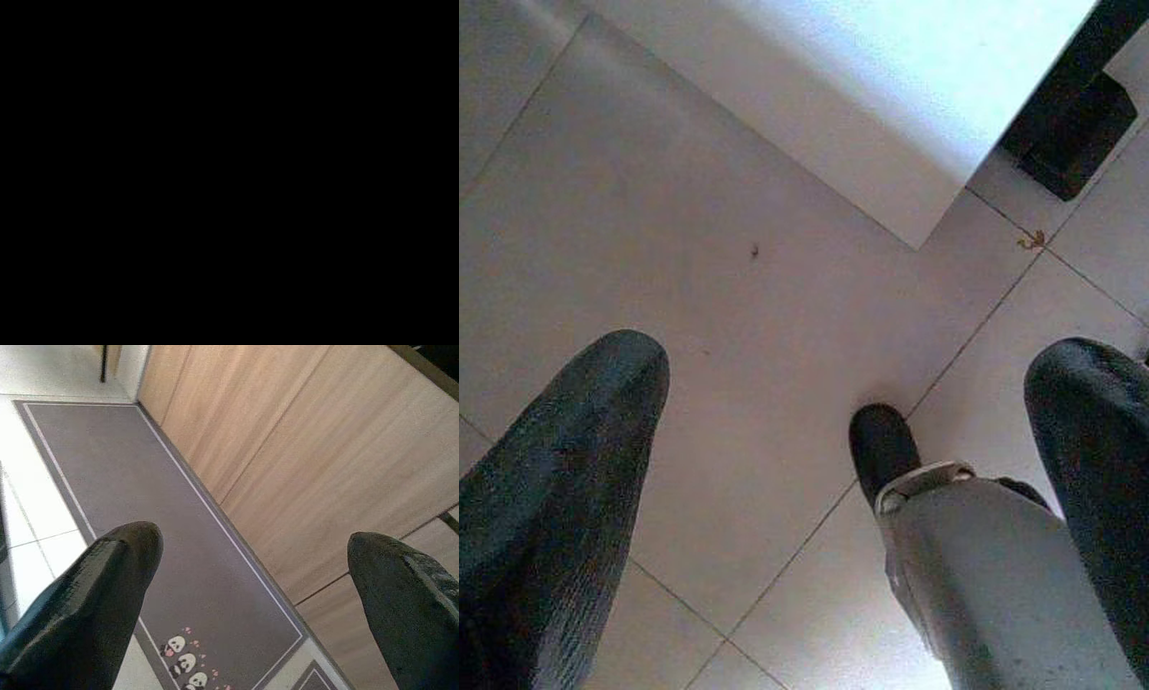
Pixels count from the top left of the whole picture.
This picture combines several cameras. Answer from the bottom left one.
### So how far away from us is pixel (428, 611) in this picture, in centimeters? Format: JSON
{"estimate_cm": 6.4}

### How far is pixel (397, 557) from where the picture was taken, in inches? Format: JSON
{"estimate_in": 2.9}

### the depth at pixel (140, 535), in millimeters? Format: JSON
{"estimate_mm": 85}

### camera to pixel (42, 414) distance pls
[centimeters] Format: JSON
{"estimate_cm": 112.4}

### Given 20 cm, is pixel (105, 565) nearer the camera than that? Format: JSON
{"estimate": true}

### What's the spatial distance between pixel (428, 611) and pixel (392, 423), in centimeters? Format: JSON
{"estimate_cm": 67.6}

